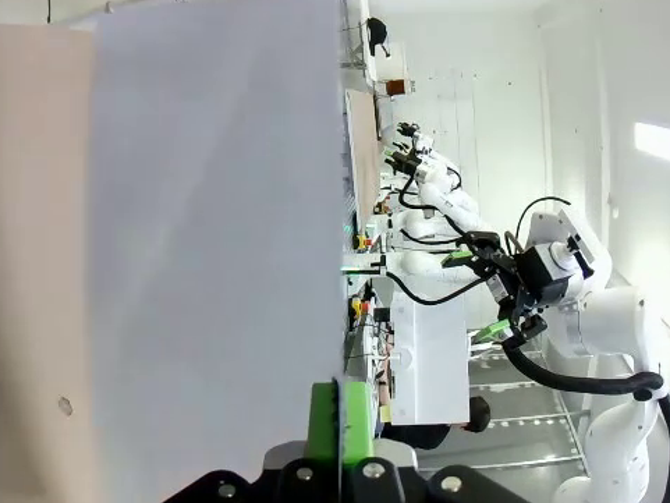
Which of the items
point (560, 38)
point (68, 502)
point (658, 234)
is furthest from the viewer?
point (560, 38)

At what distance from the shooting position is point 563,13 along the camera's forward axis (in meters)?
3.947

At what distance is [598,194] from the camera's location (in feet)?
12.988

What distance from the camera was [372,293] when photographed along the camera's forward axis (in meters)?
2.917

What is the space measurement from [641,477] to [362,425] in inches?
33.91

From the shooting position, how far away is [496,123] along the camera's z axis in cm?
500.3

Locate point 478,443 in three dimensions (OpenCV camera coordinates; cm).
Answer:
(147.0, 194.4, 473.5)

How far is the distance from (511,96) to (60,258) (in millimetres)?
5250

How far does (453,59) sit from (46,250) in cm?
520.4

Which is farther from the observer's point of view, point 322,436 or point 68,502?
point 68,502

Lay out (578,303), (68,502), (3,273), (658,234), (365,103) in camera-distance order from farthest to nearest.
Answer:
(658,234)
(365,103)
(578,303)
(68,502)
(3,273)

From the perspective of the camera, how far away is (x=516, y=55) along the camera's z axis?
15.426 feet

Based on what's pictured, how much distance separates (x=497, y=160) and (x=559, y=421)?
2892 millimetres

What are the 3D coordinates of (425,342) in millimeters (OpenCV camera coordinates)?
(482, 478, 2616)

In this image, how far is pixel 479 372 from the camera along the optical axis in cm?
582.1

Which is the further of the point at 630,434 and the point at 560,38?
the point at 560,38

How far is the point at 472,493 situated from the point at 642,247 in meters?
3.804

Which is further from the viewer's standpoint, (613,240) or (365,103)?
(613,240)

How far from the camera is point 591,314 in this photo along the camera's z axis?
25.62 inches

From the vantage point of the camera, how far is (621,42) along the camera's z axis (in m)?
3.000

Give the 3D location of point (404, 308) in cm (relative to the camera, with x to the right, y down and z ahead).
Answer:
(37.4, 30.5, 267.5)

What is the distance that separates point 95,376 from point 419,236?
3119 mm

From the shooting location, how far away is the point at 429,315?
262.6cm
